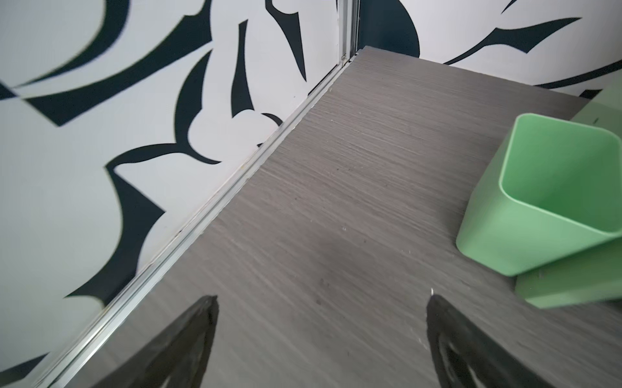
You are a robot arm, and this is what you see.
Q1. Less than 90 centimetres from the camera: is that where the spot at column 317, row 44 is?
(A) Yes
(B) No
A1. (A)

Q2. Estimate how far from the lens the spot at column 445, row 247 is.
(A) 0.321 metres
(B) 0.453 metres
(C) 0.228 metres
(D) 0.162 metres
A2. (C)

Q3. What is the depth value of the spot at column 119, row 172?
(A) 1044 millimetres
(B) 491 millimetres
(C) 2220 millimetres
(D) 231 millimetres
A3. (D)

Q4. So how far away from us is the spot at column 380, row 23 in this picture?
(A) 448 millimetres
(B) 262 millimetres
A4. (A)

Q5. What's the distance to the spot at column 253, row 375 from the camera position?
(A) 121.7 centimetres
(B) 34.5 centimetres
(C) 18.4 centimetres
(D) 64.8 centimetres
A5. (C)

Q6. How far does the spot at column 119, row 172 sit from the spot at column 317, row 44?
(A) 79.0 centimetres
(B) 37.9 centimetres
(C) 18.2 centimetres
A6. (B)

